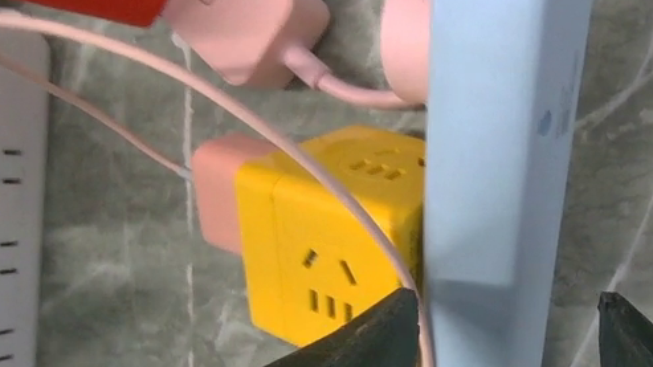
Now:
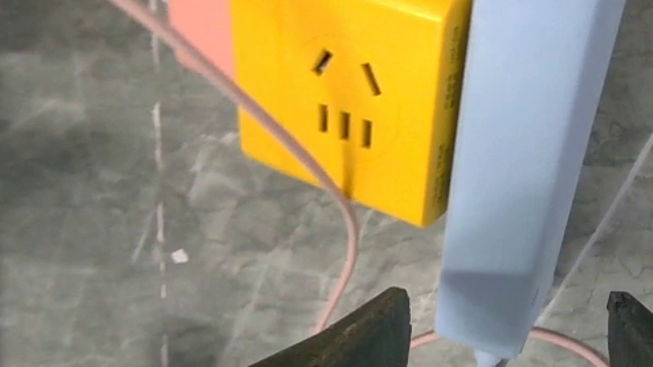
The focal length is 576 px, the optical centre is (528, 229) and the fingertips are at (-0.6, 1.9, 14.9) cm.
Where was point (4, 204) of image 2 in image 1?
[60, 354]
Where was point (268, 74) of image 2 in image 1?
[269, 266]
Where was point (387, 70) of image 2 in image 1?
[359, 266]
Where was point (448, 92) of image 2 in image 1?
[411, 280]
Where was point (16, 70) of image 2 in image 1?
[77, 241]
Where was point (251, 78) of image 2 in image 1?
[256, 270]
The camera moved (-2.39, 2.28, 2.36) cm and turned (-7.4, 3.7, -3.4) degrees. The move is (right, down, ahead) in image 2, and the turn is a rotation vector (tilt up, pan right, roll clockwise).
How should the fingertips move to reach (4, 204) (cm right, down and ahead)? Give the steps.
Same point in image 1: (60, 354)
Lens distortion: small
Without the rotation = (60, 354) rotated by (7.4, -3.7, 3.4) degrees = (-1, 253)
Parallax in y = 253 - 204 = 49 px
Pixels from centre = 253 - 229 = 24 px
Depth = (focal length * move down - pixels from centre * move ahead) / parallax = (576 * 2.28 - 24 * 2.36) / 49 = (1313.28 - 56.64) / 49 = 1256.64 / 49 = 25.6 cm
Right of the camera ≈ -23.6 cm
Down from the camera ≈ -1.1 cm
Offset = (right, down, depth) - fingertips = (-23.6, -1.1, 25.6) - (-0.6, 1.9, 14.9) = (-23.0, -3.0, 10.7) cm
Between the fingers? no
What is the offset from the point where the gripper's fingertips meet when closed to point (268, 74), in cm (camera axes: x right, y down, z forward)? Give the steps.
Same point in image 1: (269, 266)
Lens distortion: small
Without the rotation = (269, 266) rotated by (7.4, -3.7, 3.4) degrees = (223, 174)
Parallax in y = 174 - 74 = 100 px
Pixels from centre = 174 - 229 = -55 px
Depth = (focal length * move down - pixels from centre * move ahead) / parallax = (576 * 2.28 - (-55) * 2.36) / 100 = (1313.28 - (-129.8)) / 100 = 1443.08 / 100 = 14.4 cm
Right of the camera = (x - centre x) * depth / focal length = (268 - 528) * 14.4 / 576 = -6.5 cm
Down from the camera = (y - centre y) * depth / focal length = (74 - 229) * 14.4 / 576 = -3.9 cm
Offset = (right, down, depth) - fingertips = (-6.5, -3.9, 14.4) - (-0.6, 1.9, 14.9) = (-5.9, -5.8, -0.5) cm
Between the fingers? no
